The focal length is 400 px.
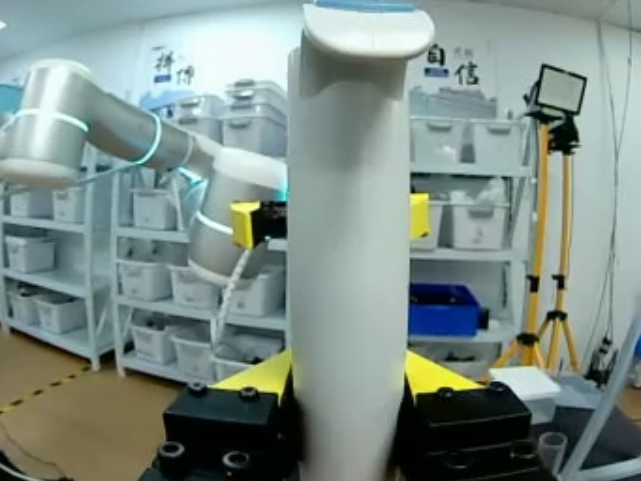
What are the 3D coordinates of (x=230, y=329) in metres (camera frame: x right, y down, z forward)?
(-0.556, 0.550, 2.358)

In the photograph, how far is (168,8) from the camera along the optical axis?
2.543 metres

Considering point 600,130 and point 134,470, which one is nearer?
point 134,470

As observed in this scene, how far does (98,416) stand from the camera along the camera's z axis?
172.8 centimetres

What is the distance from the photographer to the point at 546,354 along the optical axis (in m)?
2.095

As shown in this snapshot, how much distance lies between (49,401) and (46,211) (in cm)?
154.5

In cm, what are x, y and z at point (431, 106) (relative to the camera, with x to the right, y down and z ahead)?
(69.2, -84.1, 232.2)

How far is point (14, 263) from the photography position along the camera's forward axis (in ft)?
7.986

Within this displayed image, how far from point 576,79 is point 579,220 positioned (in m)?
1.089

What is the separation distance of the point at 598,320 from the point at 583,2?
2.211 meters

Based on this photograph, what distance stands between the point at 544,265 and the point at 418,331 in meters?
1.051

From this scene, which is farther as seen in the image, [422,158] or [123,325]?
[123,325]

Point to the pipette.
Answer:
(352, 243)

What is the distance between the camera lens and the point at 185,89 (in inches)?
103.55

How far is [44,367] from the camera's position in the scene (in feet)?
6.957

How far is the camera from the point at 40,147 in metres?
0.430

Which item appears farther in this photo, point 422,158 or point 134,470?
point 422,158

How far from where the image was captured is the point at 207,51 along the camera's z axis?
102.06 inches
